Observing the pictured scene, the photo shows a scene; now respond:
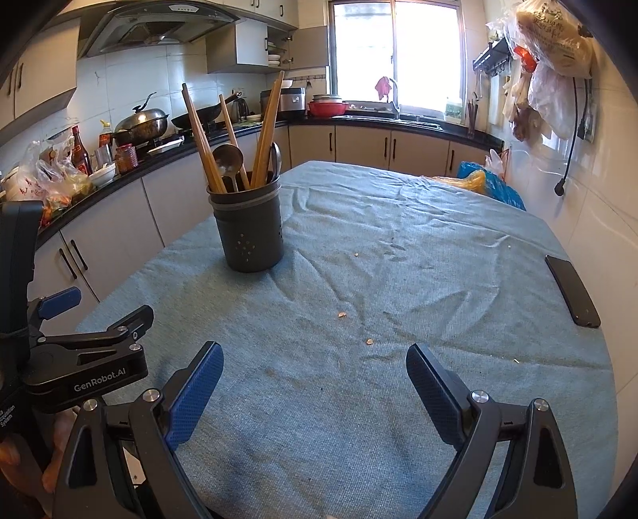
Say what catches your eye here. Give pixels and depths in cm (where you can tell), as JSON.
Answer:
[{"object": "black phone", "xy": [572, 290]}, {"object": "chopsticks", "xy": [199, 136], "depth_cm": 21.7}, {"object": "spoon", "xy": [228, 157], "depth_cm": 24.7}]

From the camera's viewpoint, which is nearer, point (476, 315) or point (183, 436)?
point (183, 436)

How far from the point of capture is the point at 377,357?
0.633ft

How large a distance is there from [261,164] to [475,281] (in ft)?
0.955

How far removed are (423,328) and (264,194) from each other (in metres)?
0.203

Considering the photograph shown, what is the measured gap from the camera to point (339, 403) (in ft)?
0.532

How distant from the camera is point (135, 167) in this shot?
0.684 metres

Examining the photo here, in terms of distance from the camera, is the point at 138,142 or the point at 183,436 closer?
the point at 183,436

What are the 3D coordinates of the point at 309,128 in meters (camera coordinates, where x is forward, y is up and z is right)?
(1.452, 1.002, -0.035)

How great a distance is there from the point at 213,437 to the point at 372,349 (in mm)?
147

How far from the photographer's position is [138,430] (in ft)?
0.159

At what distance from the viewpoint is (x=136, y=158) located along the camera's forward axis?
668 mm

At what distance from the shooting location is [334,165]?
613 millimetres

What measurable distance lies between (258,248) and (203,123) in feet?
4.268

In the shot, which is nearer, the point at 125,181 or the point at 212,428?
the point at 212,428

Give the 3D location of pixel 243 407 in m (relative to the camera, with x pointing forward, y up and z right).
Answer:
(0.158, -0.097, -0.052)

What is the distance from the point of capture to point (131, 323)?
0.133 m

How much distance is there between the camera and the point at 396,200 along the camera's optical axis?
43.8cm
